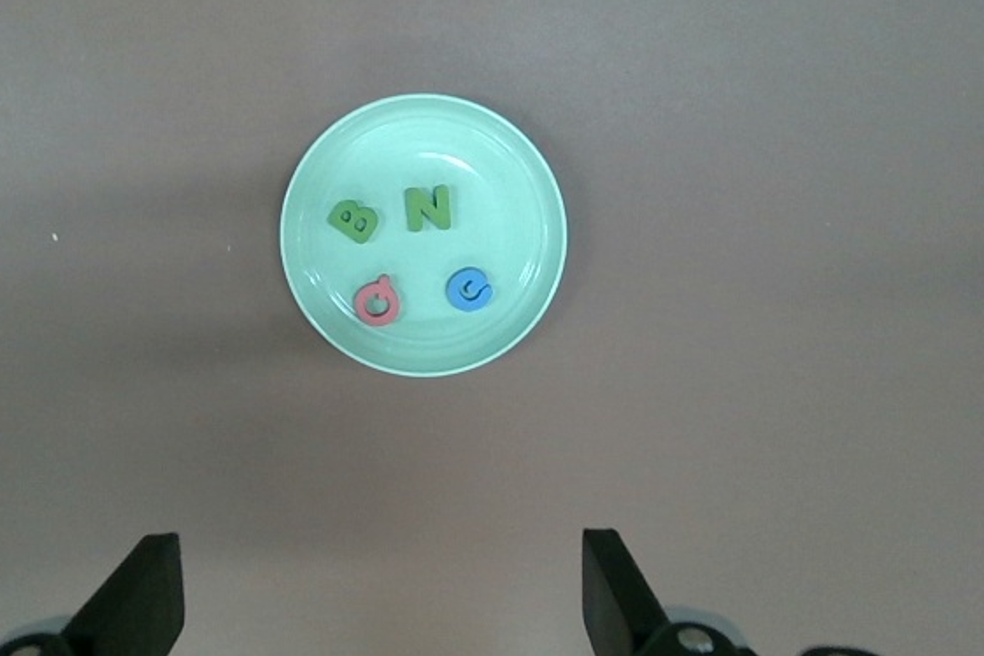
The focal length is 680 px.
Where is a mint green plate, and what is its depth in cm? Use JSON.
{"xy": [435, 165], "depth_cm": 47.6}
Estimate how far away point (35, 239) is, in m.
0.501
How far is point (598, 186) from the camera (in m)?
0.480
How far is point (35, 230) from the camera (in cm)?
49.9
